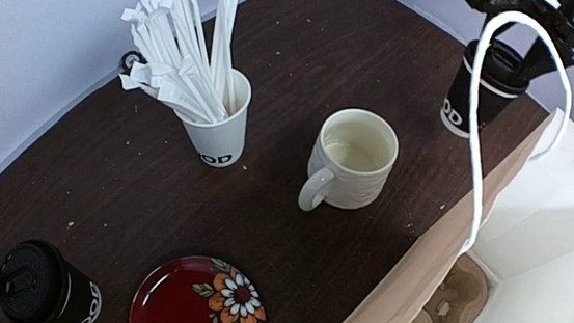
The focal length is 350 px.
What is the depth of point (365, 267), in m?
0.417
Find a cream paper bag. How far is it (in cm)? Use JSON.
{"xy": [557, 248], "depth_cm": 27.2}
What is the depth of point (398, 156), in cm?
49.4
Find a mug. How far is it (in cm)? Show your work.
Pixel: (355, 153)
Edges: (334, 206), (370, 112)
Size in pixels = √((370 - 334)² + (206 - 112)²) = 101 px
Real size ≈ 12.3 cm
Depth = focal length · real size / size in pixels = 350 · 12.3 / 101 = 42.6 cm
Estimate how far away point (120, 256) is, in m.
0.368
